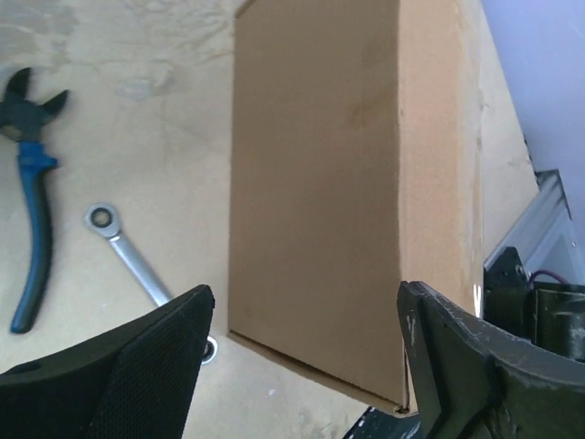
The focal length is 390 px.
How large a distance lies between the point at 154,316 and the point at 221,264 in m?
0.21

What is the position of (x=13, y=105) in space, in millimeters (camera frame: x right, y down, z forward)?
(-156, -64, 237)

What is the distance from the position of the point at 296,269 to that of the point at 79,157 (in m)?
0.16

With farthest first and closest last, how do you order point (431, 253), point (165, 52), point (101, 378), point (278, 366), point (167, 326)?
point (278, 366) > point (165, 52) > point (431, 253) > point (167, 326) > point (101, 378)

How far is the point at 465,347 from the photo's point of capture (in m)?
0.09

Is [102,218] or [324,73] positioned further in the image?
[102,218]

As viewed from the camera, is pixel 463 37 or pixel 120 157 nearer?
pixel 463 37

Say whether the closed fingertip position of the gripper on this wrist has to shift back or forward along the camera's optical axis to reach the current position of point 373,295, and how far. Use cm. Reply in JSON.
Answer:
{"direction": "forward", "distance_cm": 3.1}

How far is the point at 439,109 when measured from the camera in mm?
182

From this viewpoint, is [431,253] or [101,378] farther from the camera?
[431,253]

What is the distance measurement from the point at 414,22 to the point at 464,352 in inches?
5.96

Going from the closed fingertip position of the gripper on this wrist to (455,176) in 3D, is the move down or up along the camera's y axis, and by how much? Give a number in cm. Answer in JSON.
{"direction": "up", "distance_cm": 4.7}

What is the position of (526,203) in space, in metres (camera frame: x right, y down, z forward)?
(0.367, -0.025, 0.579)

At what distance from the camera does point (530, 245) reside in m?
0.57

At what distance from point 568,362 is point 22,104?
282mm

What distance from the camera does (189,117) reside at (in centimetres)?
30.6

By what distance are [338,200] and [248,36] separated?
0.575 ft

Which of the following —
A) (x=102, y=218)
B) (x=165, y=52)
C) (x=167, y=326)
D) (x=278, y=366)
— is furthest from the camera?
(x=278, y=366)

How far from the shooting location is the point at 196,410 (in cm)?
30.3

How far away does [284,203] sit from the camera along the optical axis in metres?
0.25

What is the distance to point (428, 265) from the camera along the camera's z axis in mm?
174

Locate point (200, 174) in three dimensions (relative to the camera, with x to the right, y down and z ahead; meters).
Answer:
(-0.069, -0.034, 0.310)

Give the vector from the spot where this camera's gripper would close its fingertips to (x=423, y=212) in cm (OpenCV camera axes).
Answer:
(5.3, -2.9, 2.6)

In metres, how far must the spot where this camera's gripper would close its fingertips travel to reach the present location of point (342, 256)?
0.05

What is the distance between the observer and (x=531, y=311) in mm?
408

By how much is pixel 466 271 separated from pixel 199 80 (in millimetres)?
240

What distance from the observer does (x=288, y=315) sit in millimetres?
240
